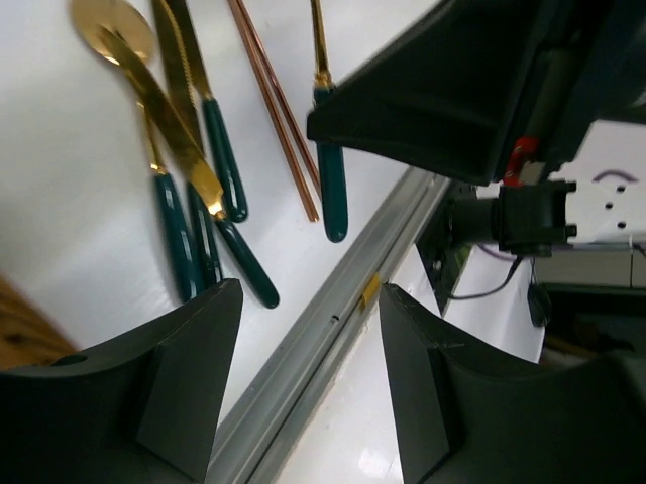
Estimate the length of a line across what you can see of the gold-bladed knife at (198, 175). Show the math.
Real span ≈ 19.2 cm
Edge pixels: (115, 34), (276, 305)
Apparent span = sqrt((276 - 115)^2 + (305 - 34)^2) = 315 px
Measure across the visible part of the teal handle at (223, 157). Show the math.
Real span ≈ 8.1 cm
Edge pixels: (210, 98), (239, 221)
Apparent span = sqrt((239 - 210)^2 + (221 - 98)^2) = 126 px
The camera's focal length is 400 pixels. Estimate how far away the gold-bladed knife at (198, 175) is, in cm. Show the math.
Depth = focal length * real span / apparent span = 400 * 19.2 / 315 = 24.4 cm
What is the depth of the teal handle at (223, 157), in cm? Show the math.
Depth = focal length * real span / apparent span = 400 * 8.1 / 126 = 25.7 cm
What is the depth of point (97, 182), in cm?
20.6
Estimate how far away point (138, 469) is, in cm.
7.5
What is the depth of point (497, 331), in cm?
68.8
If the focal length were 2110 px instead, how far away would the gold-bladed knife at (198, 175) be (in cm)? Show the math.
Depth = focal length * real span / apparent span = 2110 * 19.2 / 315 = 128.6 cm
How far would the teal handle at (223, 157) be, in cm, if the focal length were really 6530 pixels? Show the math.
Depth = focal length * real span / apparent span = 6530 * 8.1 / 126 = 419.8 cm
